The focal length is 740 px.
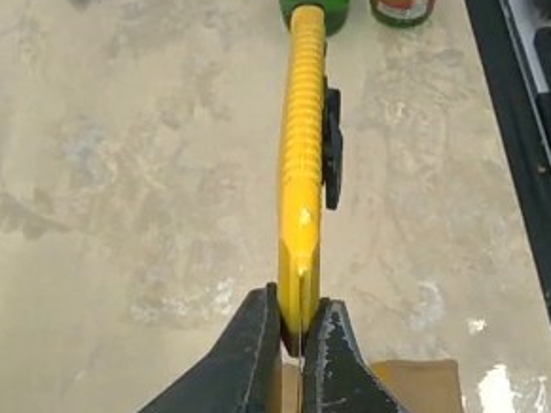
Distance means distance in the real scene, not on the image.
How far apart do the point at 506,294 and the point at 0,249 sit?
0.377m

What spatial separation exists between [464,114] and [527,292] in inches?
6.69

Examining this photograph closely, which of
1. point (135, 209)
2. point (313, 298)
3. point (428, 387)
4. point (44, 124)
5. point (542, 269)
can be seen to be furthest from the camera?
point (44, 124)

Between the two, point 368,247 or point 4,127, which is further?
point 4,127

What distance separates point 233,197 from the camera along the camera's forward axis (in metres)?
0.584

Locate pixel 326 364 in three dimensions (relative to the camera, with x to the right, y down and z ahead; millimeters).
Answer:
(7, 22, 105)

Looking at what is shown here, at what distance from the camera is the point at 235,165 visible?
1.971 feet

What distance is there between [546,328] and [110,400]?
11.79 inches

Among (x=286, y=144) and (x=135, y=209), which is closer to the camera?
(x=286, y=144)

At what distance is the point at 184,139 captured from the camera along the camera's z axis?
62.1cm

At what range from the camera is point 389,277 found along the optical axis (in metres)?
0.532

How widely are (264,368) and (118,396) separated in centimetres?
42.2

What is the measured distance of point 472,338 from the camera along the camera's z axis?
0.501 m

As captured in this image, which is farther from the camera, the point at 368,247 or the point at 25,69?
the point at 25,69

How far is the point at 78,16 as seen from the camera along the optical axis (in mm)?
716

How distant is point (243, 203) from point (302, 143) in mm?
429

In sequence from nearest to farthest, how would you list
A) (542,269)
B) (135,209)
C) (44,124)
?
(542,269) → (135,209) → (44,124)

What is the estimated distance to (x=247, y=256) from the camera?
21.74 inches

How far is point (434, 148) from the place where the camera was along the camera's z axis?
594 millimetres

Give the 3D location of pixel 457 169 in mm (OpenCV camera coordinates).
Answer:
(145, -30, 580)

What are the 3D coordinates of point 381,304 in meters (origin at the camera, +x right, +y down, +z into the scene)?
(0.076, 0.069, 0.521)

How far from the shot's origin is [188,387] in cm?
9.8

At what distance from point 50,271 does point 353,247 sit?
0.224m
